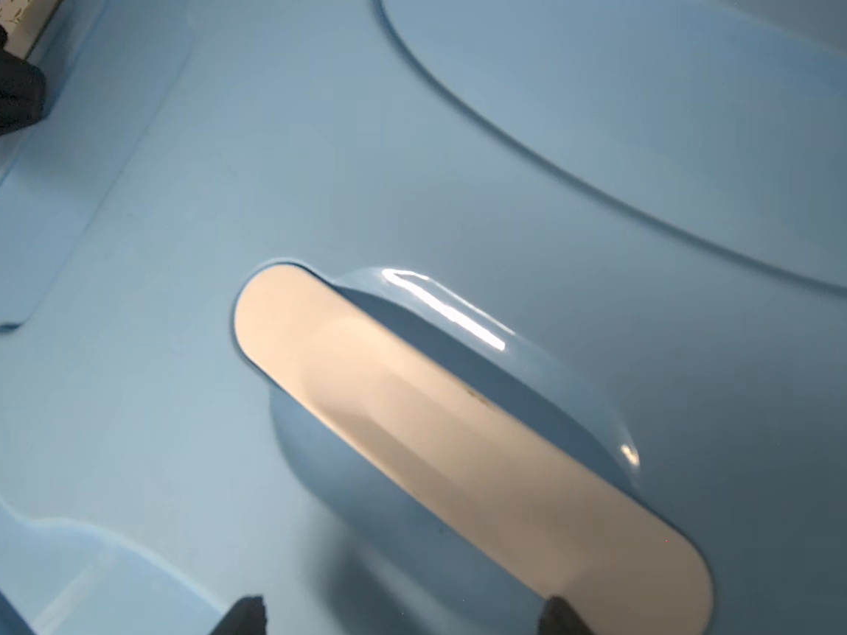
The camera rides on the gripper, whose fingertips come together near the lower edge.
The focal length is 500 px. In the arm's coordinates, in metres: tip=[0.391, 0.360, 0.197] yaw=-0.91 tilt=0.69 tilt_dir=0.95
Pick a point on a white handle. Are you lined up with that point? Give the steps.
White handle: pixel (470, 462)
Going straight down, the gripper lands at: (405, 612)
Offset right in the picture ≈ 0.014 m
Offset up in the picture ≈ 0.028 m
Picture right, in the arm's axes = (cos(yaw), sin(yaw)) = (cos(-0.91), sin(-0.91)) = (0.614, -0.790)
Picture up, in the arm's axes = (-sin(yaw), cos(yaw)) = (0.790, 0.614)
Move = offset right × picture right + offset up × picture up = 0.014 × (0.614, -0.790) + 0.028 × (0.790, 0.614) = (0.031, 0.006) m
New position = tip + move = (0.391, 0.360) + (0.031, 0.006) = (0.422, 0.366) m
Length of the move = √(0.031² + 0.006²) = 0.032 m
Lined up (within 0.02 m)? 0.032 ≥ 0.02, so no
